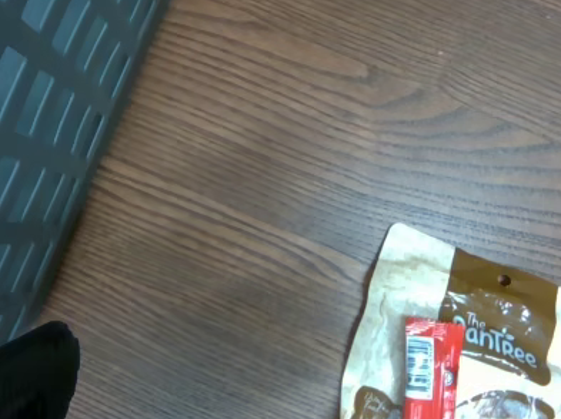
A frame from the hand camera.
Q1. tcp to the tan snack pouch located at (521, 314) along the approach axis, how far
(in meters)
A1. 0.145 m

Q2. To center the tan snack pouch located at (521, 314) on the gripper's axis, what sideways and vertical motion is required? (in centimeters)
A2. Right by 12.5 cm, down by 12.0 cm

